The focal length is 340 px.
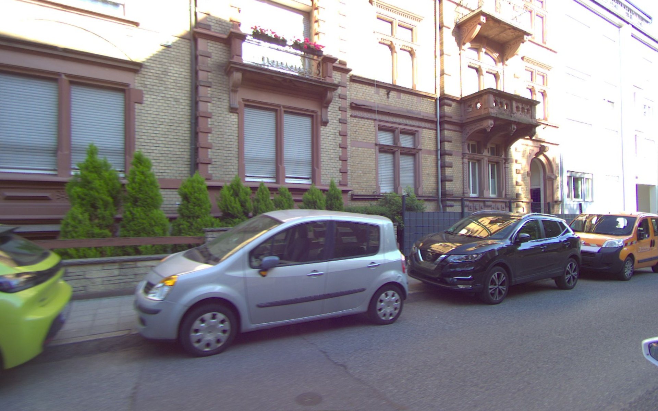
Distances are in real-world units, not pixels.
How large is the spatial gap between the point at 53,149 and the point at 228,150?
379 centimetres

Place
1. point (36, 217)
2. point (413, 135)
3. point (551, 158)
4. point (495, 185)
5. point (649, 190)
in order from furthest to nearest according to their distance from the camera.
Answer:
point (649, 190) > point (551, 158) > point (495, 185) > point (413, 135) > point (36, 217)

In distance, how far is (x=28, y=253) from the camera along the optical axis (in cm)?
344

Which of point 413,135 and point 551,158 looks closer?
point 413,135

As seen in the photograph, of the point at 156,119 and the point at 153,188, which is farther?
the point at 156,119

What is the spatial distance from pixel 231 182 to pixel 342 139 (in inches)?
165

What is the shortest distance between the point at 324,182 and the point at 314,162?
652 millimetres

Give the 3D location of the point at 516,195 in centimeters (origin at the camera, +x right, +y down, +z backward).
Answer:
(845, -54, -1544)

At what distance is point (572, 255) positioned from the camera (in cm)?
767

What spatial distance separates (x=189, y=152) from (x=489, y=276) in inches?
292

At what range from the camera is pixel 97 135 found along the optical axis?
7.95 meters

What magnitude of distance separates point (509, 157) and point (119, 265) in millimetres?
15495

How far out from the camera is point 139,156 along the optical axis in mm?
7176

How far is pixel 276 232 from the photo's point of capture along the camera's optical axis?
4130 mm

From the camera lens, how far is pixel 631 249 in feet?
29.0

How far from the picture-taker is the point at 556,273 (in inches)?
287

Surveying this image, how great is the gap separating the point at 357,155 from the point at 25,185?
8657mm

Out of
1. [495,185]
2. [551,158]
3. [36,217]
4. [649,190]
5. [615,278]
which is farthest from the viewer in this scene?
[649,190]

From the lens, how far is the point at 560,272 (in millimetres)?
7223

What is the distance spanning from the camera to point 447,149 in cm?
1325

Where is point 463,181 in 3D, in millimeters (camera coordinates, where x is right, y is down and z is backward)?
(5365, -1060, -13760)

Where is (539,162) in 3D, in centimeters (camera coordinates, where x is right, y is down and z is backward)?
(1095, -229, -1776)

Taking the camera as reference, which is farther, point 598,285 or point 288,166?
point 288,166
